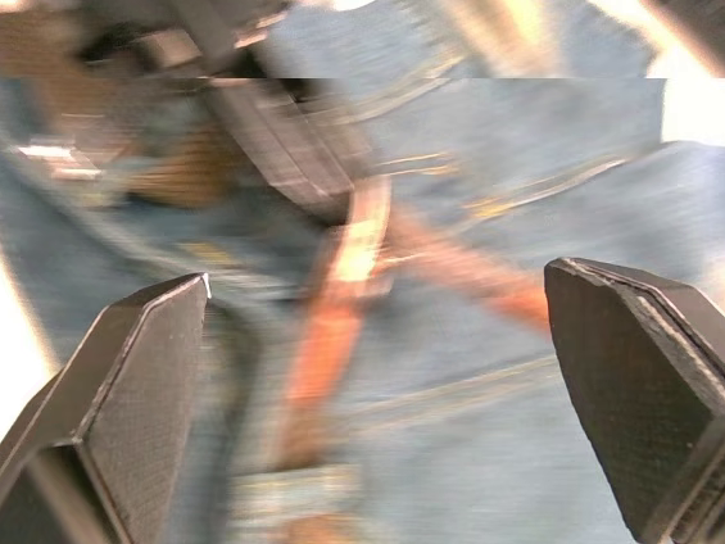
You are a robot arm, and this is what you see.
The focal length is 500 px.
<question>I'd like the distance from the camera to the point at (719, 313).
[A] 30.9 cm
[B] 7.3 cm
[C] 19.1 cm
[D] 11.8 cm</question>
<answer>B</answer>
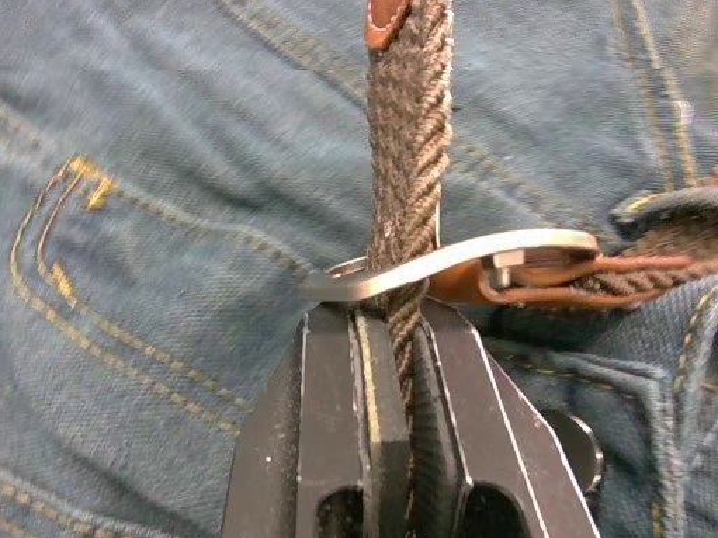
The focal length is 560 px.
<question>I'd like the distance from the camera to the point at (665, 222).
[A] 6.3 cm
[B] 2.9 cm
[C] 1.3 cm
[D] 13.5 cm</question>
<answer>D</answer>
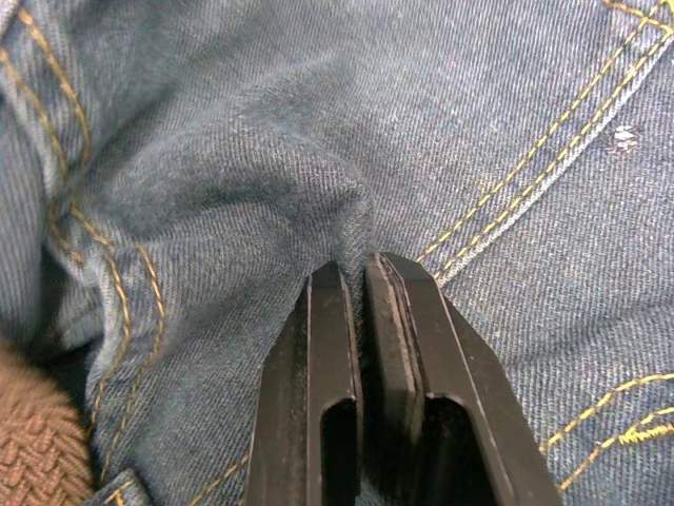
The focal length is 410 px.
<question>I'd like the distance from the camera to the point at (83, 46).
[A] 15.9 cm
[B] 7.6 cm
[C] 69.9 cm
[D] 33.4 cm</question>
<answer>B</answer>
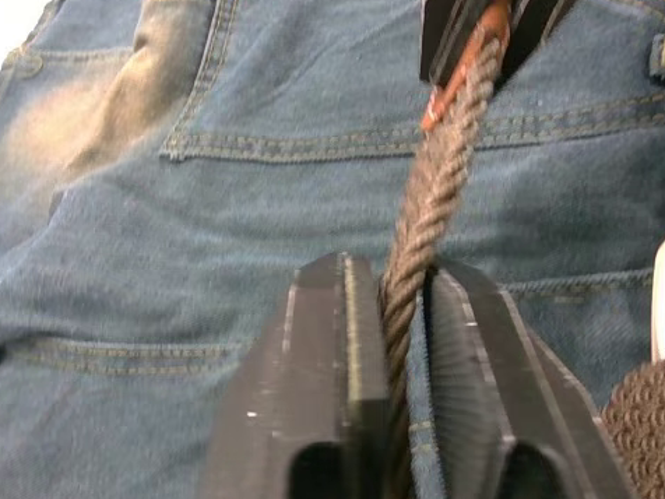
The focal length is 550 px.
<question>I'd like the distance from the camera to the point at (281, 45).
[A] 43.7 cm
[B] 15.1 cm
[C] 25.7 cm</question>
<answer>C</answer>
